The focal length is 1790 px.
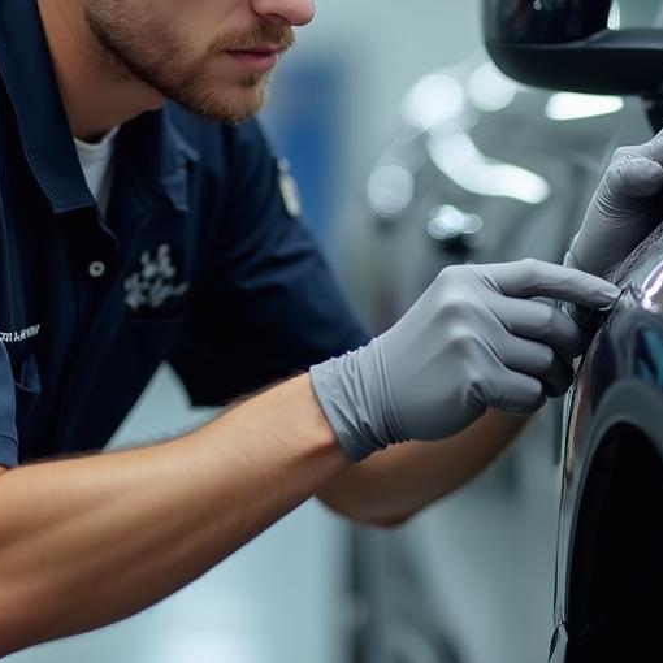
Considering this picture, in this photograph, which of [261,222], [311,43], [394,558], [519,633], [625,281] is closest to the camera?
[625,281]

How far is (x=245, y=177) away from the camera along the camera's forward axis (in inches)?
76.3

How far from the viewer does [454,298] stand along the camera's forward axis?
1.31 meters

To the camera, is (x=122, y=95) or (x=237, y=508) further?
(x=122, y=95)

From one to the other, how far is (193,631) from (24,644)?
2.68 metres

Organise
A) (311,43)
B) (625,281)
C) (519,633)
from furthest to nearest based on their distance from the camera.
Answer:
1. (311,43)
2. (519,633)
3. (625,281)

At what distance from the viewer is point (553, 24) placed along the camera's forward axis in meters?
1.44

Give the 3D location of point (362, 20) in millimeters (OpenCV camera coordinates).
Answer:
(256, -2569, 14670)

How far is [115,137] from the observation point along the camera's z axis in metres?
1.75

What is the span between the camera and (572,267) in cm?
137

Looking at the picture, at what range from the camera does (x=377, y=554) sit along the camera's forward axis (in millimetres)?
2731

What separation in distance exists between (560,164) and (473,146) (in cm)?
54

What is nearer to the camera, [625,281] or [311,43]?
[625,281]

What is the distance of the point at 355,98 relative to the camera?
14.8m

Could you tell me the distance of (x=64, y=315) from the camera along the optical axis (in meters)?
1.64

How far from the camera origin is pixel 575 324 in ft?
4.24

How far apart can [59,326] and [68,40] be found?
27 centimetres

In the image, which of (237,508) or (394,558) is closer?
(237,508)

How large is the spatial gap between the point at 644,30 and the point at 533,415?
0.34 m

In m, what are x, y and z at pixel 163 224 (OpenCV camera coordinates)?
(-0.17, -0.11, 1.78)

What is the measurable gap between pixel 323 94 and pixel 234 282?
42.3 feet

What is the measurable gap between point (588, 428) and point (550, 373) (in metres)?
0.16

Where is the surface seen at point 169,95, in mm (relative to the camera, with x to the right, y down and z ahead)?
(-145, -211, 1590)
